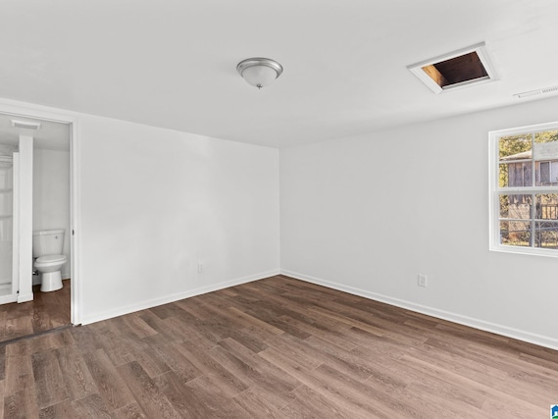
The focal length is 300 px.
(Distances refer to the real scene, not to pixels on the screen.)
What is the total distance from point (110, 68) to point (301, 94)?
1523 millimetres

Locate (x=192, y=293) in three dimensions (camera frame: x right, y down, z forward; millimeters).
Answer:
(-1207, 1175, 4142)

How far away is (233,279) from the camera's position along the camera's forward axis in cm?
469

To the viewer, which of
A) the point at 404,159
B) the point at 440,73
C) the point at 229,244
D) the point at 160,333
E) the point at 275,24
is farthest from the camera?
the point at 229,244

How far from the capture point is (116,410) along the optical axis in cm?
189

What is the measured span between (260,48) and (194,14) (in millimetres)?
474

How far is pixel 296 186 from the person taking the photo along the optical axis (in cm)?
506

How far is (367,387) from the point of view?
2.16 metres

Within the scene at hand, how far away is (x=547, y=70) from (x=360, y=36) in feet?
5.03

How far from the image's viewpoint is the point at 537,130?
290 centimetres

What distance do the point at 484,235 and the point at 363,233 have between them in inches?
55.9

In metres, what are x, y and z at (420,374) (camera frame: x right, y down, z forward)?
(1.09, 1.27, 2.32)

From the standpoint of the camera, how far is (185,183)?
4090 mm

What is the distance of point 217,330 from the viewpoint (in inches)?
121

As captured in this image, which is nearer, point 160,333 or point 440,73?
point 440,73

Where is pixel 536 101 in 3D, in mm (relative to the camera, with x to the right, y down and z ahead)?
(2406, -1008, 2833)

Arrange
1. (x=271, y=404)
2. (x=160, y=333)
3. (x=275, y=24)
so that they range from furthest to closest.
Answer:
1. (x=160, y=333)
2. (x=271, y=404)
3. (x=275, y=24)

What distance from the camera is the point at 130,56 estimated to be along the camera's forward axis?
195 centimetres

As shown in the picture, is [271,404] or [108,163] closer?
[271,404]

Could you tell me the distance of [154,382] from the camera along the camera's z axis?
7.19 feet

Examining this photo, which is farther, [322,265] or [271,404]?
[322,265]

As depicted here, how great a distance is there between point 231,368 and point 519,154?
339 cm

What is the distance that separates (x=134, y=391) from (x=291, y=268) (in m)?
3.37
